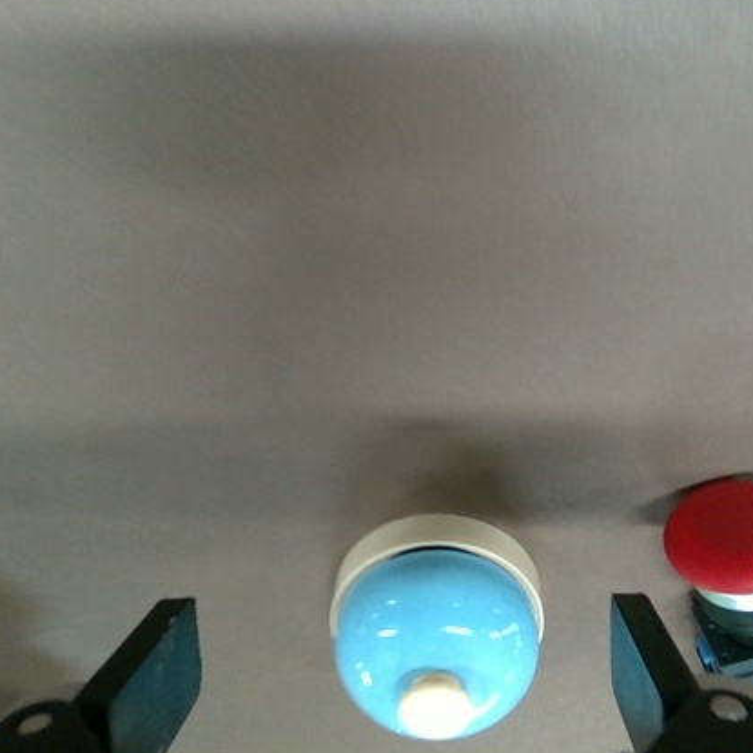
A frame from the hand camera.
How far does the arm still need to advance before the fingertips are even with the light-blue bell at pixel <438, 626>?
About 1.8 cm
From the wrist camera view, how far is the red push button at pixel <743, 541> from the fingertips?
About 8.8 cm
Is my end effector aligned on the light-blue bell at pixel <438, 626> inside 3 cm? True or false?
True
